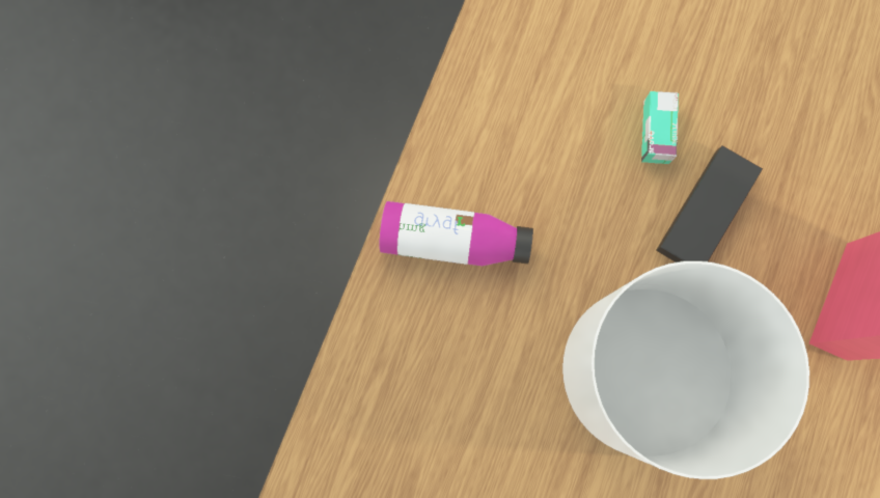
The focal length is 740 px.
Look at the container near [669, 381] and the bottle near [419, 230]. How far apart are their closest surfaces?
Roughly 61 mm.
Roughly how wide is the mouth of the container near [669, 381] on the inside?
Roughly 134 mm.
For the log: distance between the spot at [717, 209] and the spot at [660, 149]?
Roughly 68 mm.
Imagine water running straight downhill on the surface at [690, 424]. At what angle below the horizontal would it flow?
Roughly 0 deg.
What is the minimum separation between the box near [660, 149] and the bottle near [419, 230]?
Roughly 115 mm.
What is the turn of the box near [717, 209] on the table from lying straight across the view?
Roughly 57 deg.
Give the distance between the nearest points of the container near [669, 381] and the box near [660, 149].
Roughly 109 mm.
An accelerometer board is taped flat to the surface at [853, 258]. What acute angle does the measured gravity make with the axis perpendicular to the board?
Roughly 90 deg.
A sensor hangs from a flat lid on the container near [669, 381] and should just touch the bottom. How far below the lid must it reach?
Roughly 134 mm.
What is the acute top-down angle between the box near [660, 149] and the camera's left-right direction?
Roughly 85 deg.
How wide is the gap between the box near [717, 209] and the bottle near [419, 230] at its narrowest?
Roughly 106 mm.
